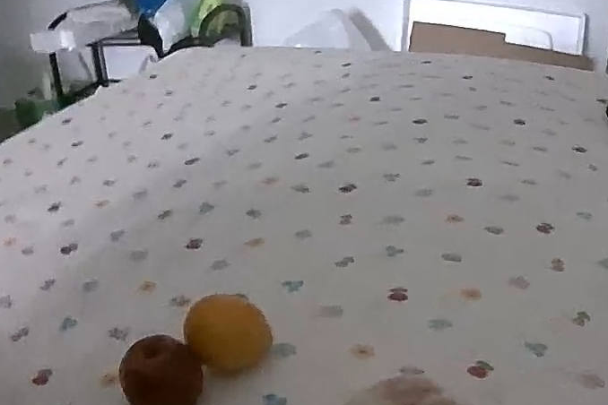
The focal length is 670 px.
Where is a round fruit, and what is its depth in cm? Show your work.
Position in the image: (228, 331)
Endpoints: (200, 300), (255, 365)
Apparent size = √((255 - 200)² + (365 - 300)²) = 85 px
Real size ≈ 2.5 cm
Depth = focal length · real size / apparent size = 670 · 2.5 / 85 = 19.7 cm
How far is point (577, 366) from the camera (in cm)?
20.0
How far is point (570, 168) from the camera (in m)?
0.307
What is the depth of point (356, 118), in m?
0.362
